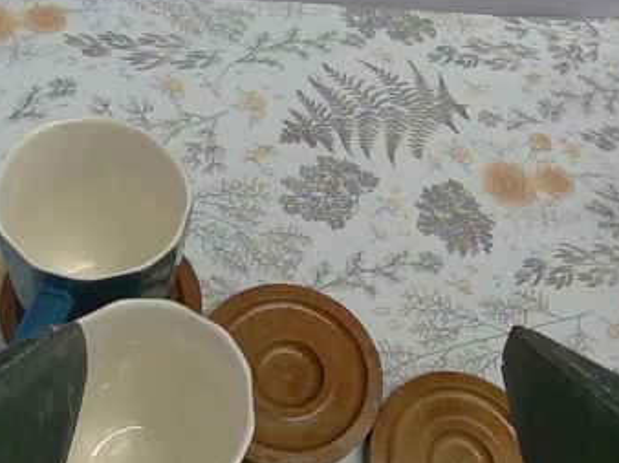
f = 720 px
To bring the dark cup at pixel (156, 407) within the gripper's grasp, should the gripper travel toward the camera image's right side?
No.
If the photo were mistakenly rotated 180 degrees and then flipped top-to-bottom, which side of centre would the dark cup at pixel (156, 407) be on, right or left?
Right.
